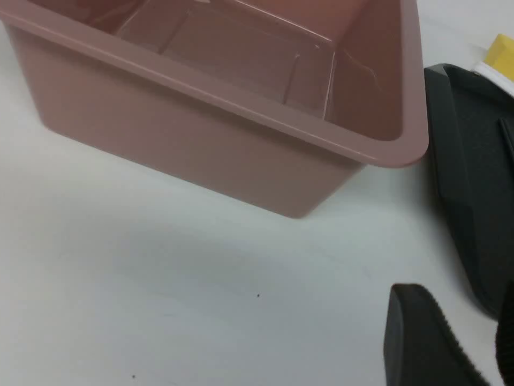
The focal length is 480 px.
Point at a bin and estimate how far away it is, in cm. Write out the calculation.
Pixel: (189, 133)
Edge pixels: (36, 109), (425, 109)
Apparent size = 425 − 36 = 389 px
Physical size ≈ 20.3 cm
Depth = focal length × physical size / apparent size = 480 × 20.3 / 389 = 25.0 cm
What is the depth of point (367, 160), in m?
0.214
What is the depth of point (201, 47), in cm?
38.4
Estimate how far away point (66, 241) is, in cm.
23.1
